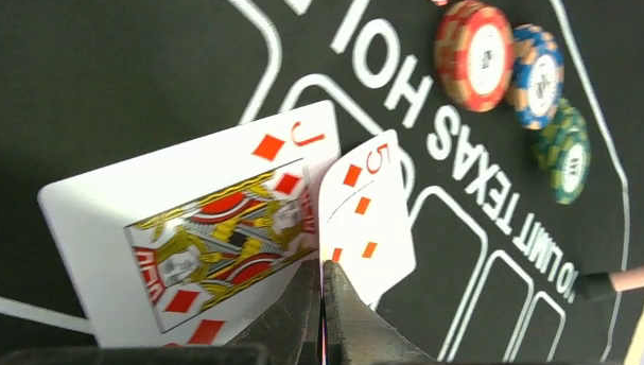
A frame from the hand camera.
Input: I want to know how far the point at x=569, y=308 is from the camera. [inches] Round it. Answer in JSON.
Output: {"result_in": 14}
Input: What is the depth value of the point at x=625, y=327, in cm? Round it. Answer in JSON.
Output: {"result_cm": 48}
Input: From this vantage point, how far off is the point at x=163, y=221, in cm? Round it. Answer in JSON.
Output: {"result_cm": 12}
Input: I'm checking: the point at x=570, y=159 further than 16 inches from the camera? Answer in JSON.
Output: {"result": false}
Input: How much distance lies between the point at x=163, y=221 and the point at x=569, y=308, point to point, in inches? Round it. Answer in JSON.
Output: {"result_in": 13}
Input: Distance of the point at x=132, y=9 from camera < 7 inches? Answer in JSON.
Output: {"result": true}
